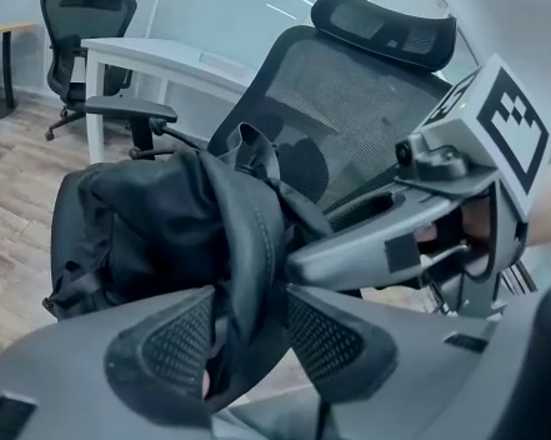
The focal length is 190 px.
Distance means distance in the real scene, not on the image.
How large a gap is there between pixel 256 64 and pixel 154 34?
33.02 inches

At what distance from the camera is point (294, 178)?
0.395 m

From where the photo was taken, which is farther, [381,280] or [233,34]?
[233,34]

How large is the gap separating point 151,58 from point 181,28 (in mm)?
1019

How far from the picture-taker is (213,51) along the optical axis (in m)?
1.016

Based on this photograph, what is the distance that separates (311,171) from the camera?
1.236 ft

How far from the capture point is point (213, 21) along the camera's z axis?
847mm

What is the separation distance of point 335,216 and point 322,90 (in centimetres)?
34.9

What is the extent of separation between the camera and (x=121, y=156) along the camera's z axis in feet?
3.168

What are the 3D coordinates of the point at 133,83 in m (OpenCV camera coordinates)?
(-1.129, -1.084, 1.004)

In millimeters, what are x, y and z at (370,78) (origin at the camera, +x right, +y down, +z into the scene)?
(209, -286, 311)

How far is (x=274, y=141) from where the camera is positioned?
418 mm

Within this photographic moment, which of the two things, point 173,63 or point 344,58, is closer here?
point 344,58

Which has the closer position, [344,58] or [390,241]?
[390,241]

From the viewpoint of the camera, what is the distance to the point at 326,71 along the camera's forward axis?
0.354 metres

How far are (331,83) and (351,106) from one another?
0.266 ft

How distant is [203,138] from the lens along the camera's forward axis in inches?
59.15
